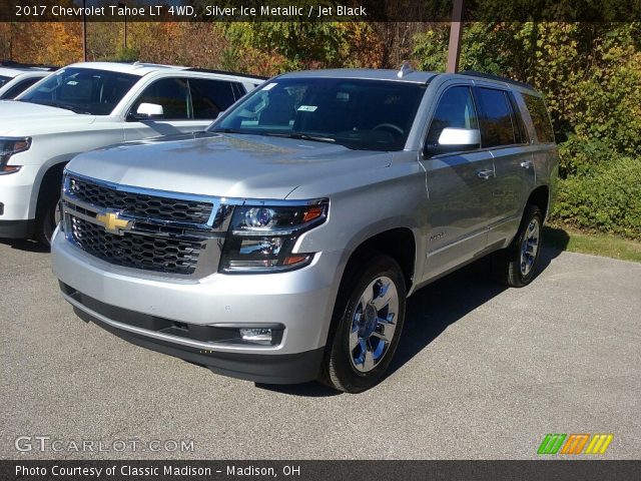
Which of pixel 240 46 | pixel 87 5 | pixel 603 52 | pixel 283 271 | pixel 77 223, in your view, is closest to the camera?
pixel 283 271

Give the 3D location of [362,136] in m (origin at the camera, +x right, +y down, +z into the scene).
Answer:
(0.28, -0.69, 4.32)

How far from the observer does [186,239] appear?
3197 mm

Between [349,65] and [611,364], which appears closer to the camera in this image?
[611,364]

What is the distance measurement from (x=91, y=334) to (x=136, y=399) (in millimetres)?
1016

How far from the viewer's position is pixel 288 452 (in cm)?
323

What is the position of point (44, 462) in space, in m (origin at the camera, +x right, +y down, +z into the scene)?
(-1.28, 1.03, 3.01)

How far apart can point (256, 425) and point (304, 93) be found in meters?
2.51

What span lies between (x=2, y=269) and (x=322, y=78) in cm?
333

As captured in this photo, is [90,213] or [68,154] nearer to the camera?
[90,213]

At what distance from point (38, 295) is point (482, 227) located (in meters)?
3.55

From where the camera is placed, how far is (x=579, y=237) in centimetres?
895

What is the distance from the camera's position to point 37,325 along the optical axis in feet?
15.0

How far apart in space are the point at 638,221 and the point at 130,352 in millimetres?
7452

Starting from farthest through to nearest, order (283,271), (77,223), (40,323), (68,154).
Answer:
(68,154)
(40,323)
(77,223)
(283,271)

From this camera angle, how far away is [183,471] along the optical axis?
9.91 feet

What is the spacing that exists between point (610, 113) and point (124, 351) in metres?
9.03

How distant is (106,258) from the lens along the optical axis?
3.51 metres

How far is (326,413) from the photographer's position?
363 centimetres

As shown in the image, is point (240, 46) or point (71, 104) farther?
point (240, 46)

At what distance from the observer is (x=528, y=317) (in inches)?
217

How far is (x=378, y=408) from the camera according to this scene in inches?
147

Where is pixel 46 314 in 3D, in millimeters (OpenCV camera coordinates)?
(-2023, 544, 4781)
